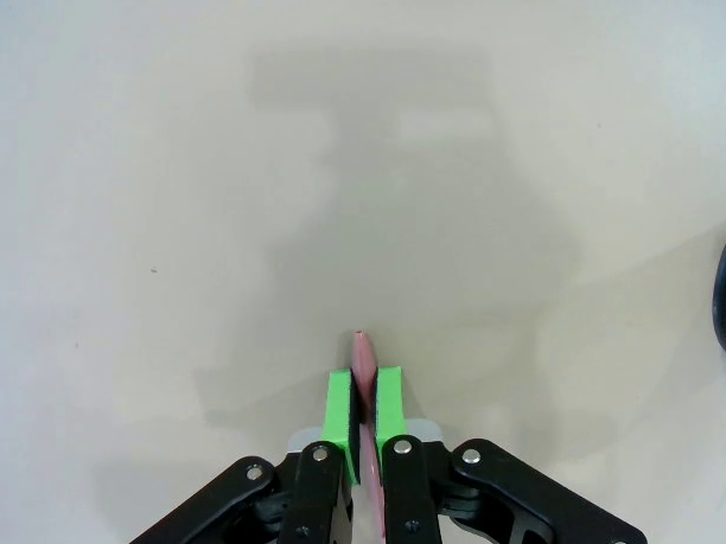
How far does the camera sit from the point at (397, 91)?
[a] 5.2 in [b] 3.4 in
=> [a]
Which is the closer of the two, the point at (451, 129) or the point at (591, 414)?
[a] the point at (451, 129) [b] the point at (591, 414)
=> [a]
Guess how far the point at (454, 277) is from the lens.
[a] 19.1 in [b] 8.7 in [c] 12.9 in [d] 5.8 in
=> [d]
